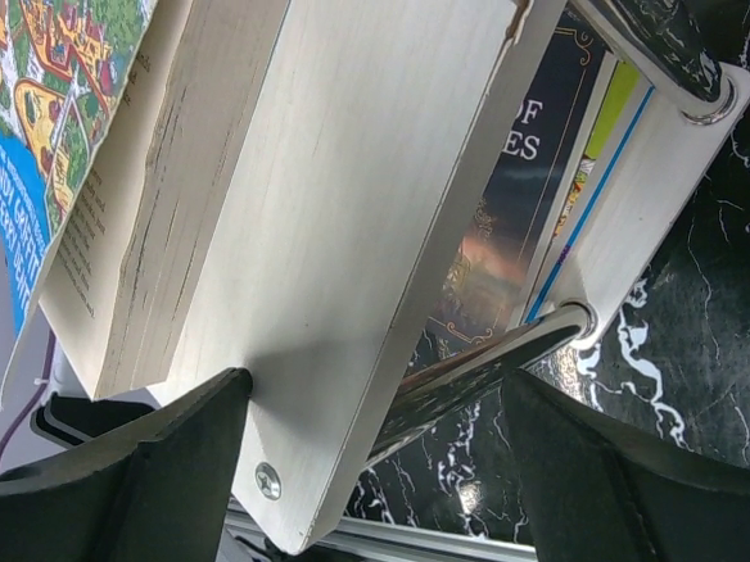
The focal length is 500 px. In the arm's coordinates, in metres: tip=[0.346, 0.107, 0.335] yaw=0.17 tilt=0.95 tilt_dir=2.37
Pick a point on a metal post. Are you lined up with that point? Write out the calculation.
Metal post: pixel (502, 353)
Where the gripper would land if it went straight down: (374, 378)
Error right in the picture ≈ -0.021 m (as if seen from straight overhead; perspective puts the point's pixel right of the landing spot)
Error up in the picture ≈ -0.020 m (as if seen from straight overhead; perspective puts the point's pixel above the landing spot)
Picture right, in the arm's axes = (cos(yaw), sin(yaw)) = (cos(0.17), sin(0.17)) = (0.986, 0.169)
Picture up, in the arm's axes = (-sin(yaw), cos(yaw)) = (-0.169, 0.986)
Move = error right * picture right + error up * picture up = -0.021 * (0.986, 0.169) + (-0.020) * (-0.169, 0.986) = (-0.017, -0.023) m
New position = tip + move = (0.346, 0.107) + (-0.017, -0.023) = (0.329, 0.084) m
Distance to move = sqrt((-0.017)^2 + (-0.023)^2) = 0.029 m
Lined up (within 0.02 m)? 0.029 >= 0.02, so no
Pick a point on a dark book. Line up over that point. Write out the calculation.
Dark book: pixel (516, 218)
Where the gripper would land if it went straight down: (374, 378)
Error right in the picture ≈ -0.043 m (as if seen from straight overhead; perspective puts the point's pixel right of the landing spot)
Error up in the picture ≈ 0.051 m
Picture right, in the arm's axes = (cos(yaw), sin(yaw)) = (cos(0.17), sin(0.17)) = (0.986, 0.169)
Picture up, in the arm's axes = (-sin(yaw), cos(yaw)) = (-0.169, 0.986)
Move = error right * picture right + error up * picture up = -0.043 * (0.986, 0.169) + 0.051 * (-0.169, 0.986) = (-0.051, 0.043) m
New position = tip + move = (0.346, 0.107) + (-0.051, 0.043) = (0.295, 0.150) m
Distance to move = sqrt((-0.051)^2 + 0.043^2) = 0.067 m
Lined up to begin with (within 0.02 m)? 0.067 >= 0.02, so no
